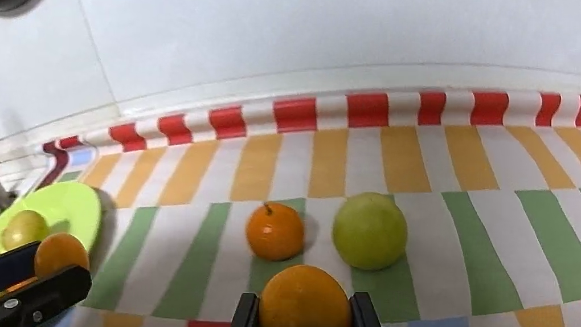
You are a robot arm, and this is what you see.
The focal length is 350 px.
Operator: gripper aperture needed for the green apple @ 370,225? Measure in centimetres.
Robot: 4.7 cm
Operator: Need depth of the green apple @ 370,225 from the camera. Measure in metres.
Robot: 0.207 m
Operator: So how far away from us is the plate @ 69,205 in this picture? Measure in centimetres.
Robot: 31.4 cm
